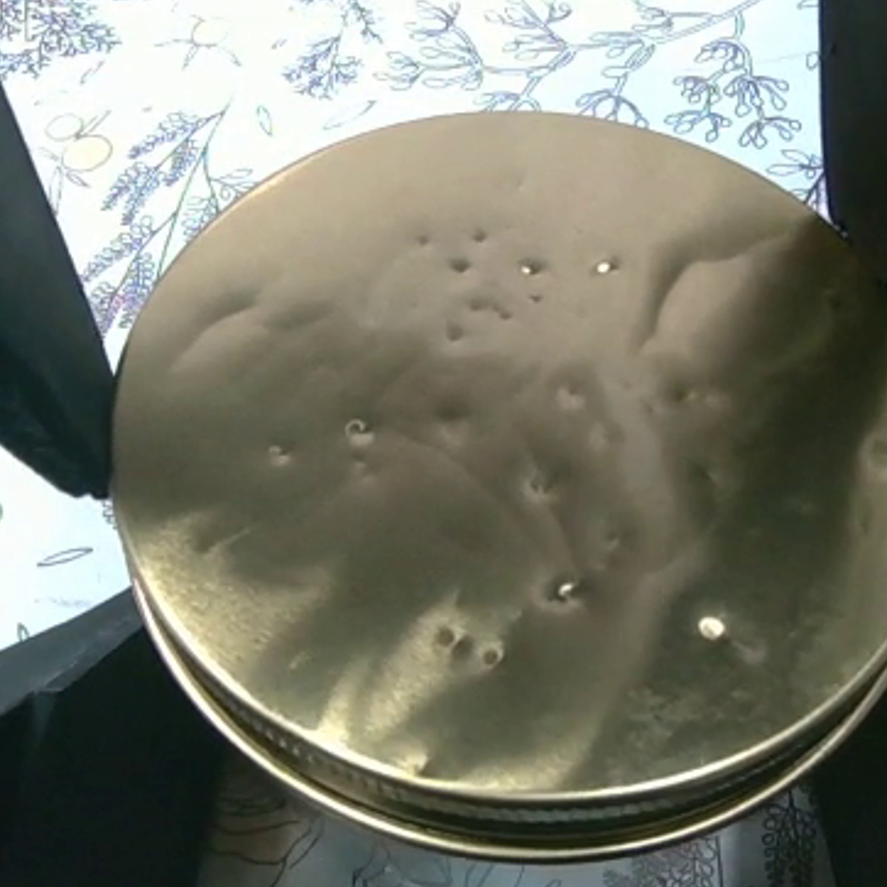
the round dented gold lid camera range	9 cm.
